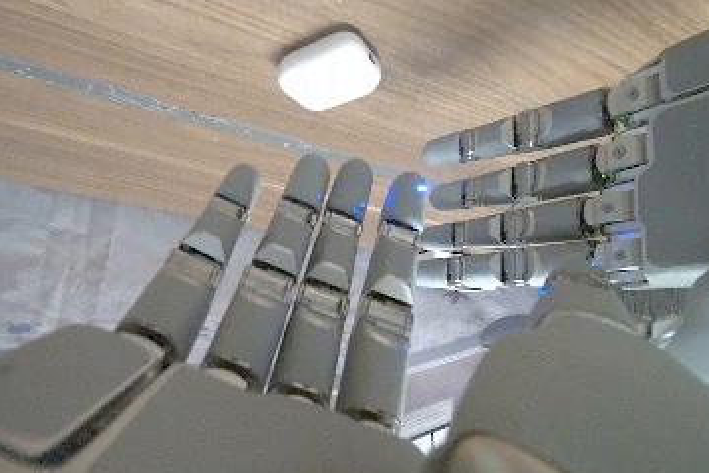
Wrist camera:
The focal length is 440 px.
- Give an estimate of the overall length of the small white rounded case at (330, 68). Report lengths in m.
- Around 0.061 meters, longest side.
